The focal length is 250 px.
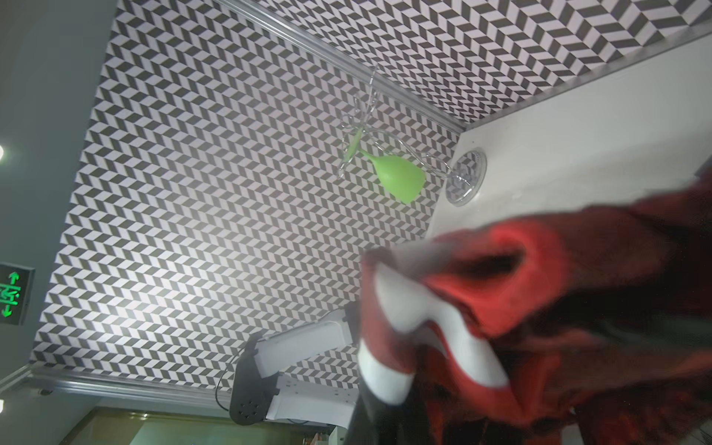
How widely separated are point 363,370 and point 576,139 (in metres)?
0.532

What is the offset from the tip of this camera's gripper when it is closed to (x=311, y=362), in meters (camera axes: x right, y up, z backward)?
(-0.170, -0.343, -0.685)

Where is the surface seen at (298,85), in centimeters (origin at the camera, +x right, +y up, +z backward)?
(-17.0, 34.5, -64.3)

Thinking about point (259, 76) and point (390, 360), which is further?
point (259, 76)

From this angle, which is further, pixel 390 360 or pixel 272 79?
pixel 272 79

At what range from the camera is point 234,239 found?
660mm

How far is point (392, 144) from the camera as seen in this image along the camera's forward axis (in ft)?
2.477

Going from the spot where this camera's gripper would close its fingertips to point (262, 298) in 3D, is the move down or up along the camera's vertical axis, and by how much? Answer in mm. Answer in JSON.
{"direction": "down", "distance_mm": 135}

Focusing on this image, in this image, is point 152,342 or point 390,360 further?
point 152,342

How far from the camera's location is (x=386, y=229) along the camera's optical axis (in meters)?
0.781

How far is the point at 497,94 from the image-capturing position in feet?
1.898

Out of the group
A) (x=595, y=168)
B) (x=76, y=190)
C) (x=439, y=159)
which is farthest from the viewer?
(x=439, y=159)

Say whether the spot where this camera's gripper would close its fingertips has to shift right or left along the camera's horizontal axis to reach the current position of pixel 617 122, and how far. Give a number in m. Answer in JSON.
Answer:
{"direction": "right", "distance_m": 0.373}

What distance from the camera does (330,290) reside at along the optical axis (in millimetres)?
756

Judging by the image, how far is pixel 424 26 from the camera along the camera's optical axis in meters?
0.470

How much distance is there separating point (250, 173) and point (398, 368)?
67.2cm

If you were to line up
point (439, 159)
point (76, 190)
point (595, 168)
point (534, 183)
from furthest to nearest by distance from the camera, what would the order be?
point (439, 159), point (76, 190), point (534, 183), point (595, 168)

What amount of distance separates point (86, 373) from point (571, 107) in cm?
118.6

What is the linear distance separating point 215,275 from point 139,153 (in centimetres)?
31.7

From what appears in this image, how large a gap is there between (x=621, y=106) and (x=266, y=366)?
706 mm

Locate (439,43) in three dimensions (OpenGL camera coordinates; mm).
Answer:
(151, 345, -499)

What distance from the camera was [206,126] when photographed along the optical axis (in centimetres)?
60.2

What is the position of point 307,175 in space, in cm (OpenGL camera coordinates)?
(-15.5, 13.7, -68.8)

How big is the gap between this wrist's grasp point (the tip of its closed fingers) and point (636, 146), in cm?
46.6

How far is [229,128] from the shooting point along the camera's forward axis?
61.6 cm

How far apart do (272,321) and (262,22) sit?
0.722 m

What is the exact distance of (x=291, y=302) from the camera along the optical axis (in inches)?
28.68
